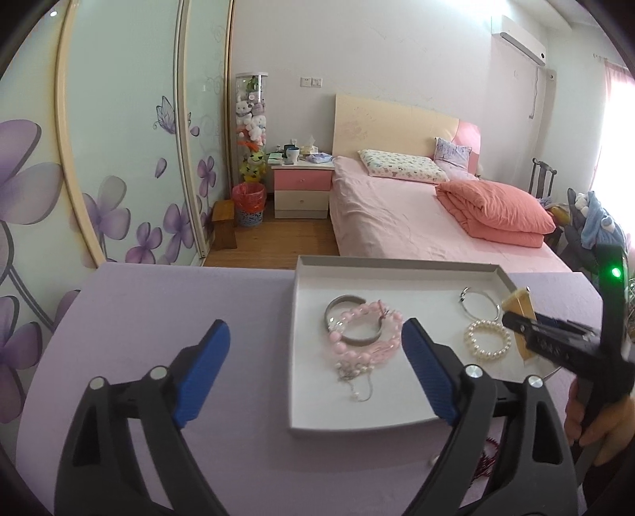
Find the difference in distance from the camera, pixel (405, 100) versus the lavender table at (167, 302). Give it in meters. 1.43 metres.
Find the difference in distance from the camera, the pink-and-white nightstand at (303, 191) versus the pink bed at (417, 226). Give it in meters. 0.72 metres.
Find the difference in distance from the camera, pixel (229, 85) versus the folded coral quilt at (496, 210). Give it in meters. 0.55 metres.
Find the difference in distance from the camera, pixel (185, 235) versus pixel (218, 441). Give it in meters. 1.10 metres.
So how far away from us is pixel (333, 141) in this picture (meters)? 1.91 metres.
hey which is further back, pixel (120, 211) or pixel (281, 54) Pixel (281, 54).
